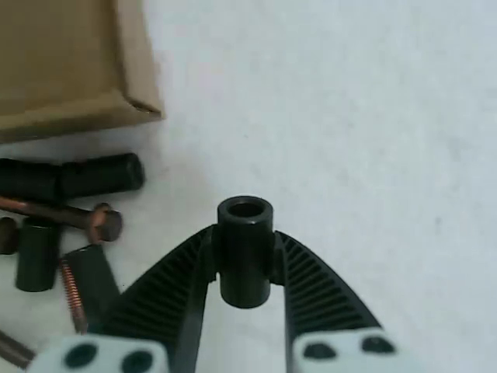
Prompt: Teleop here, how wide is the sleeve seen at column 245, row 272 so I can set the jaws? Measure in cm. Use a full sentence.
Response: The true width of the sleeve seen at column 245, row 272 is 1.8 cm.

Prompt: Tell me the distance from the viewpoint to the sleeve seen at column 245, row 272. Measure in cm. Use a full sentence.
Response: Measured from the camera, the sleeve seen at column 245, row 272 is 12.1 cm away.

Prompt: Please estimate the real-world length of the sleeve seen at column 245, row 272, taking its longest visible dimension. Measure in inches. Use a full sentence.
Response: The longest side of the sleeve seen at column 245, row 272 is approximately 1.6 in.

